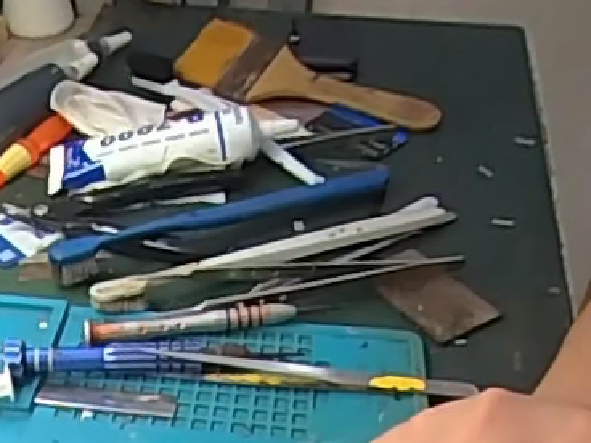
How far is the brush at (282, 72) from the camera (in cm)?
56.5
